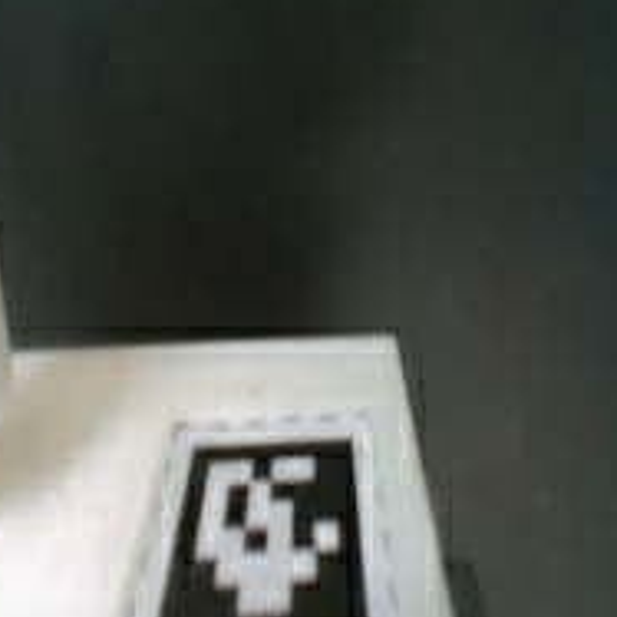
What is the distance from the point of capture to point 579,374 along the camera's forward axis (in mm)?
134

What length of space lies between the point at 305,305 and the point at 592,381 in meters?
0.076

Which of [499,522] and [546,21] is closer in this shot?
[546,21]

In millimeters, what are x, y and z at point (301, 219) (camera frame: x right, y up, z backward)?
(-2, 12, -125)

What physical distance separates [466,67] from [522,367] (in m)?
0.047

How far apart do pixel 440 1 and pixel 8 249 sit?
0.349 ft

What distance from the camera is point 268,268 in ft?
0.421

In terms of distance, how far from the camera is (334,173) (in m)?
0.123

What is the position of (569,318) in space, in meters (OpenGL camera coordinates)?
(0.066, -0.001, -0.130)

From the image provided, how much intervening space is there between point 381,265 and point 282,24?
0.040 metres

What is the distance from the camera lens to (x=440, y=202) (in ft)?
0.408

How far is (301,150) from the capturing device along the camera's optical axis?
0.122 meters

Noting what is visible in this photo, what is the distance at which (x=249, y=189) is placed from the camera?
12.4 centimetres

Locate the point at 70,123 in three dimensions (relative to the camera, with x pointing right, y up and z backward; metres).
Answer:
(-0.054, 0.024, -0.122)

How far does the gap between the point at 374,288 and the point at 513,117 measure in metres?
0.039

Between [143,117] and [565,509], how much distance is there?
125 millimetres

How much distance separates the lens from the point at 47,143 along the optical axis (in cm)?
12.3

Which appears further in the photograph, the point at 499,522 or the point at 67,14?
the point at 499,522

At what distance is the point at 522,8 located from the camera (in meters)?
0.114

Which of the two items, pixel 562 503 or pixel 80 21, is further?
pixel 562 503

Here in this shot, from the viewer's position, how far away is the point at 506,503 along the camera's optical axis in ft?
0.469
